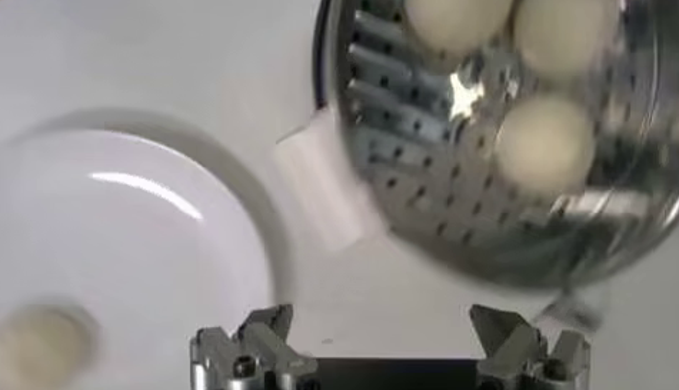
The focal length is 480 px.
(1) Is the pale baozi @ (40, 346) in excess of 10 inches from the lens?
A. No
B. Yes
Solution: B.
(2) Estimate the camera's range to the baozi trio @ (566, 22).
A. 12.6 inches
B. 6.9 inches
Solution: A.
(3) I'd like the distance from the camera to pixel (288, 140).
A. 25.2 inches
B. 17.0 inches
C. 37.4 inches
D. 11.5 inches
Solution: D.
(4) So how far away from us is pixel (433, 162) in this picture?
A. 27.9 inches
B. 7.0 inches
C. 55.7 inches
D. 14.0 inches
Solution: D.
